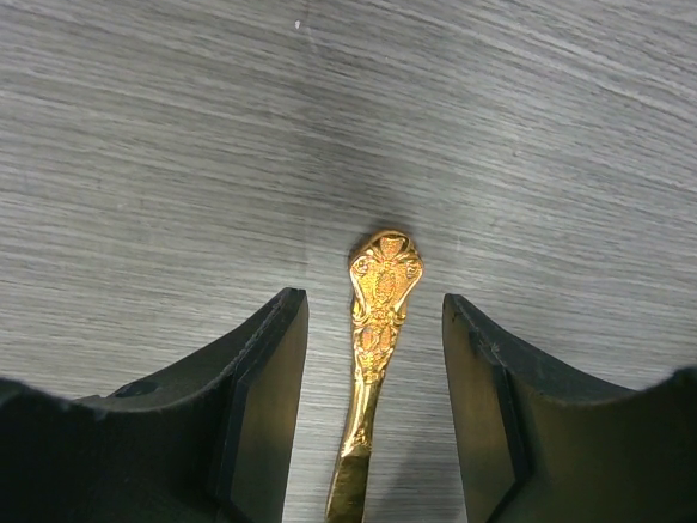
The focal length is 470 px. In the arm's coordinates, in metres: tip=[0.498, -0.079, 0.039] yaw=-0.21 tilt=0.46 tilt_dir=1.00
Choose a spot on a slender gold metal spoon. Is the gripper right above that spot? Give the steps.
Slender gold metal spoon: at (386, 269)
Spot straight below the gripper: (366, 276)
Error right in the image: about 0.008 m
Error up in the image: about 0.003 m
Image right, in the arm's axes = (cos(yaw), sin(yaw)) = (cos(-0.21), sin(-0.21)) = (0.978, -0.208)
Image up, in the arm's axes = (-sin(yaw), cos(yaw)) = (0.208, 0.978)
Move = error right * image right + error up * image up = 0.008 * (0.978, -0.208) + 0.003 * (0.208, 0.978) = (0.008, 0.001) m
Target = tip + move = (0.498, -0.079) + (0.008, 0.001) = (0.506, -0.078) m
Length of the move = sqrt(0.008^2 + 0.001^2) = 0.008 m
Lined up (within 0.02 m)? 0.008 < 0.02, so yes
